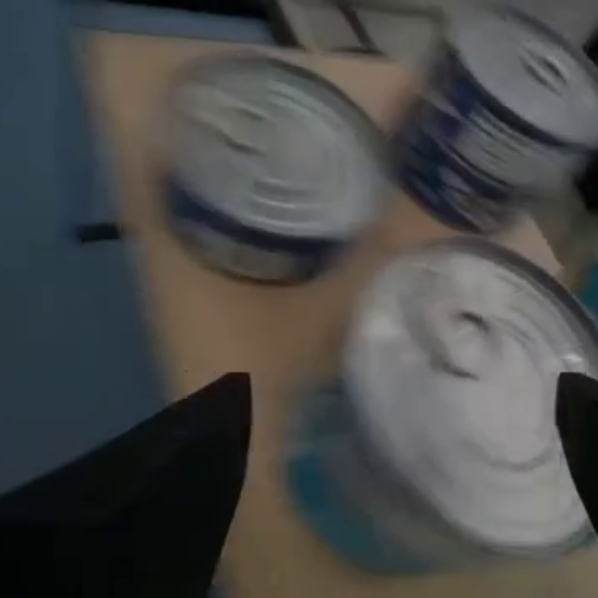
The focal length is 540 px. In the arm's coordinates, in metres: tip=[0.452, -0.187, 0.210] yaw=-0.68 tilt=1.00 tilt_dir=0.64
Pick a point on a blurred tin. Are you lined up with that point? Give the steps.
Blurred tin: pixel (462, 399)
Where the gripper would land if lowered straight down: (378, 416)
Offset right in the image: about 0.021 m
Offset up in the image: about 0.006 m
Image right, in the arm's axes = (cos(yaw), sin(yaw)) = (cos(-0.68), sin(-0.68)) = (0.778, -0.629)
Image up, in the arm's axes = (-sin(yaw), cos(yaw)) = (0.629, 0.778)
Move = offset right * image right + offset up * image up = 0.021 * (0.778, -0.629) + 0.006 * (0.629, 0.778) = (0.020, -0.009) m
New position = tip + move = (0.452, -0.187) + (0.020, -0.009) = (0.472, -0.196) m
Distance to move = sqrt(0.020^2 + (-0.009)^2) = 0.022 m
Lined up (within 0.02 m)? 0.022 >= 0.02, so no
